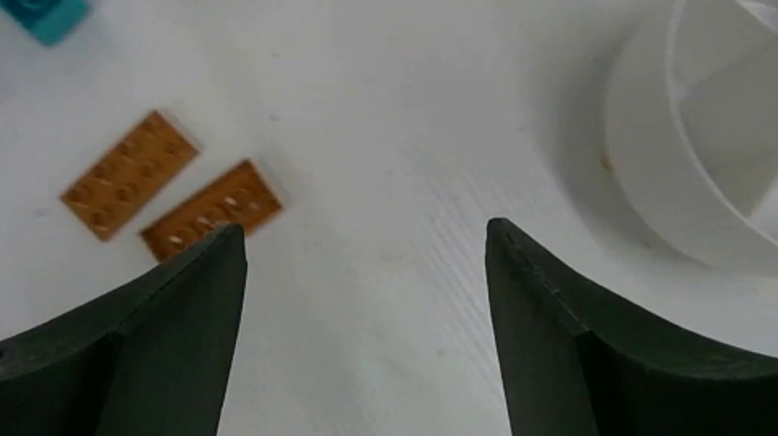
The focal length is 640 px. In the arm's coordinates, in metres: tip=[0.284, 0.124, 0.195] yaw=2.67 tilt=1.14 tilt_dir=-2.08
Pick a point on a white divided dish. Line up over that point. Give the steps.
White divided dish: at (752, 118)
Going straight down, the gripper lands at: (350, 286)
Offset right in the picture ≈ 0.165 m
Offset up in the picture ≈ 0.063 m
Picture right, in the arm's axes = (cos(yaw), sin(yaw)) = (cos(2.67), sin(2.67)) = (-0.891, 0.454)
Picture up, in the arm's axes = (-sin(yaw), cos(yaw)) = (-0.454, -0.891)
Move = offset right · picture right + offset up · picture up = 0.165 · (-0.891, 0.454) + 0.063 · (-0.454, -0.891) = (-0.176, 0.019) m
Target = tip + move = (0.284, 0.124) + (-0.176, 0.019) = (0.108, 0.143) m
Length of the move = √((-0.176)² + 0.019²) = 0.177 m
Lined up before the move (within 0.02 m)? 0.177 ≥ 0.02, so no
